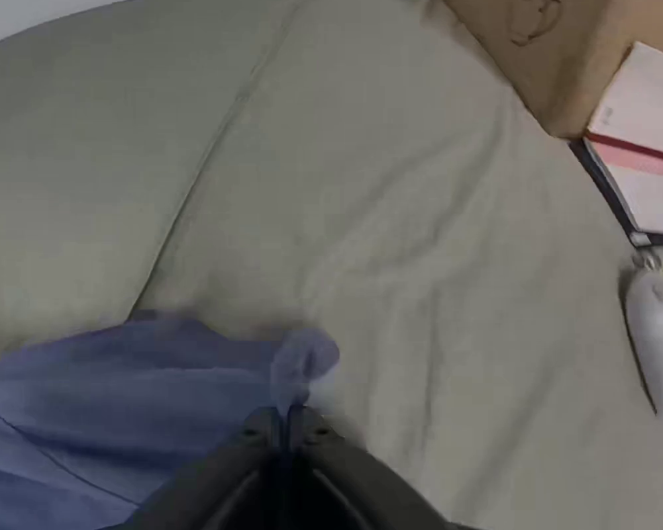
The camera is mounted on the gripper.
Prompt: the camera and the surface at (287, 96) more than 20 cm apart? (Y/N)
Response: Y

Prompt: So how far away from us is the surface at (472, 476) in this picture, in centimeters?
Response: Approximately 21.2 cm

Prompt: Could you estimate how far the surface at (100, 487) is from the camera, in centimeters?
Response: Approximately 15.9 cm

